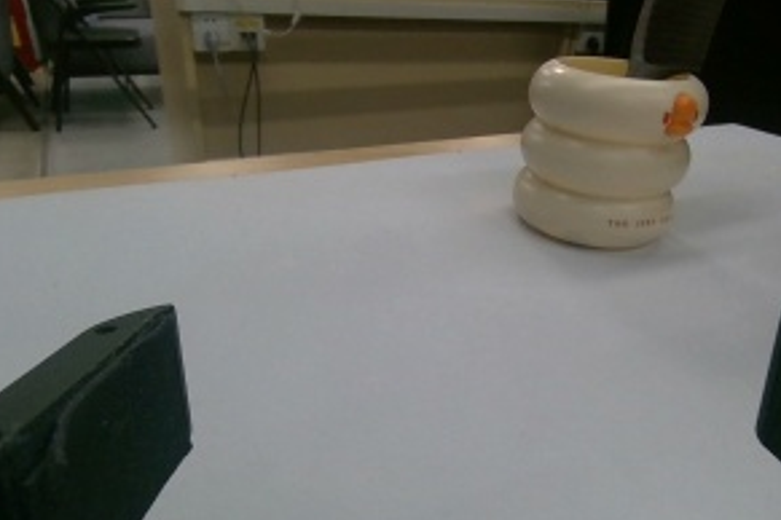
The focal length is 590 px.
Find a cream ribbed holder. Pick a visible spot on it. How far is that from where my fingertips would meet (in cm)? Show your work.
Where the fingertips would meet: pixel (462, 327), depth ≈ 11.2 cm
Cream ribbed holder: pixel (605, 151), depth ≈ 32.6 cm
Forward = object depth − fingertip depth = 32.6 − 11.2 = 21.4 cm
Right of the fingertips ≈ 9.9 cm
Down from the fingertips ≈ -9.5 cm
Distance = √(forward² + right² + down²) = √(21.4² + 9.9² + (-9.5)²) = 25.4 cm
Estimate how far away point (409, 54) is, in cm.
162.0
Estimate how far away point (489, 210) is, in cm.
40.3
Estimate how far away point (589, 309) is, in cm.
29.7
